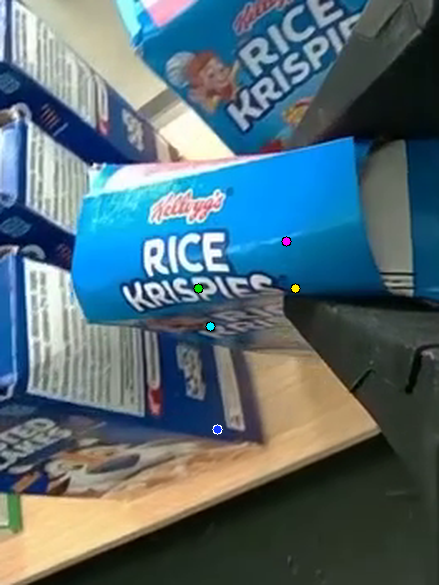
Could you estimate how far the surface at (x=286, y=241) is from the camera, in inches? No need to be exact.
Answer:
4 in
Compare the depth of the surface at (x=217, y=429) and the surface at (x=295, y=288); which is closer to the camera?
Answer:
the surface at (x=295, y=288)
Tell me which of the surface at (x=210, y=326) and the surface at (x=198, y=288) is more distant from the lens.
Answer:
the surface at (x=210, y=326)
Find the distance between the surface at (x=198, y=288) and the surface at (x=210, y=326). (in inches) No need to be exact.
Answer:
1 in
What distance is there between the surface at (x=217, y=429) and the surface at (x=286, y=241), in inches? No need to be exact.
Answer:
4 in
